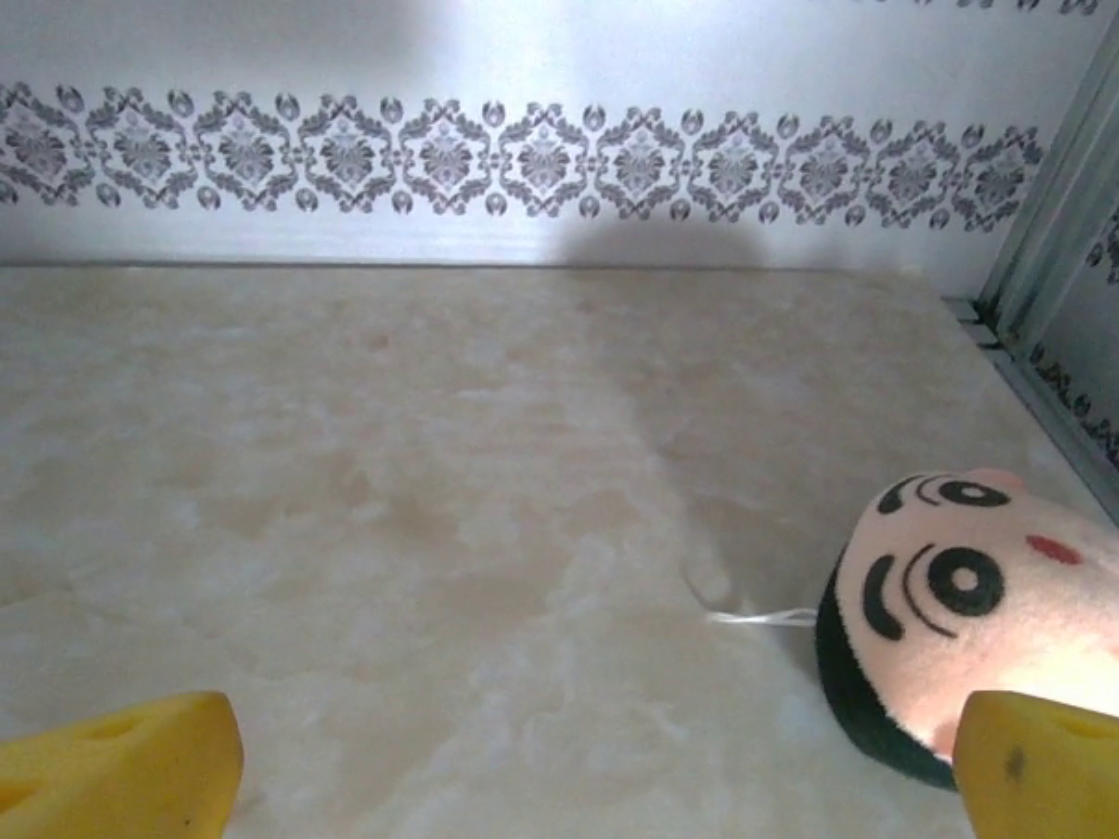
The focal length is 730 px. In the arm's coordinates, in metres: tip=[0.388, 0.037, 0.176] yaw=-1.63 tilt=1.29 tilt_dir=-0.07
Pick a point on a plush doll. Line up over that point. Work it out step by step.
Plush doll: pixel (971, 585)
Spot straight below the gripper: below the image
Error right in the image: about 0.112 m
Error up in the image: about 0.085 m
Image right, in the arm's axes = (cos(yaw), sin(yaw)) = (cos(-1.63), sin(-1.63)) = (-0.059, -0.998)
Image up, in the arm's axes = (-sin(yaw), cos(yaw)) = (0.998, -0.059)
Move = error right * image right + error up * image up = 0.112 * (-0.059, -0.998) + 0.085 * (0.998, -0.059) = (0.078, -0.117) m
Goal = tip + move = (0.388, 0.037) + (0.078, -0.117) = (0.466, -0.080) m
Length of the move = sqrt(0.078^2 + (-0.117)^2) = 0.141 m
Lined up to begin with (within 0.02 m)? 0.141 >= 0.02, so no
